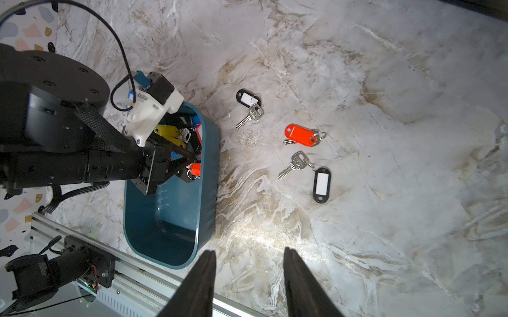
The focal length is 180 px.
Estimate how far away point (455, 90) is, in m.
0.209
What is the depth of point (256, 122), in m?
0.300
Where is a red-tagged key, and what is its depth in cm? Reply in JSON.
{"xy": [297, 133], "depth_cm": 27.1}
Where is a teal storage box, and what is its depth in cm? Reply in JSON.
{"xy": [168, 219], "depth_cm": 36.2}
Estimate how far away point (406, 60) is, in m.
0.227
